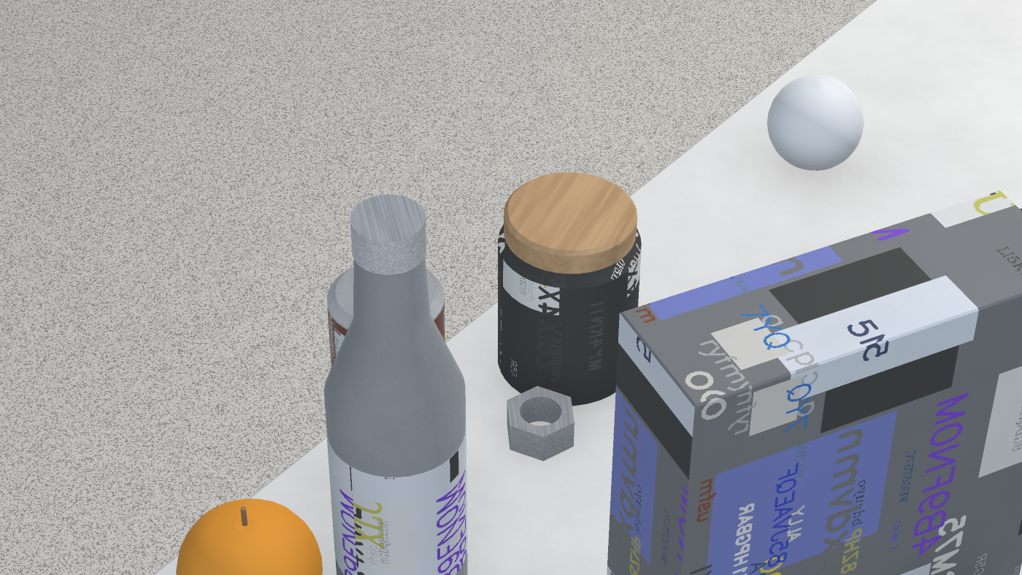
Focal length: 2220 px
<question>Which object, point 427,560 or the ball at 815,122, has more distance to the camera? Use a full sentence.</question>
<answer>Of point 427,560 and the ball at 815,122, the more distant from the viewpoint is the ball at 815,122.</answer>
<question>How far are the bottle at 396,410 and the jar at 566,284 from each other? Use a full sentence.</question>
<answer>The distance from the bottle at 396,410 to the jar at 566,284 is 18.4 cm.</answer>
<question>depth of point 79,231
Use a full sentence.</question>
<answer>From the viewpoint of this photo, point 79,231 is 219.9 cm away.</answer>
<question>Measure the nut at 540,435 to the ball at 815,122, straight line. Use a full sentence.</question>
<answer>The distance from the nut at 540,435 to the ball at 815,122 is 27.5 cm.</answer>
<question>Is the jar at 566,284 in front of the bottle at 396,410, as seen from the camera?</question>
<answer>no</answer>
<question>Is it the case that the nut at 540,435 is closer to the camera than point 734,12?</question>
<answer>yes</answer>
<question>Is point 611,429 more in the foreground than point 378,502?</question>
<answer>no</answer>
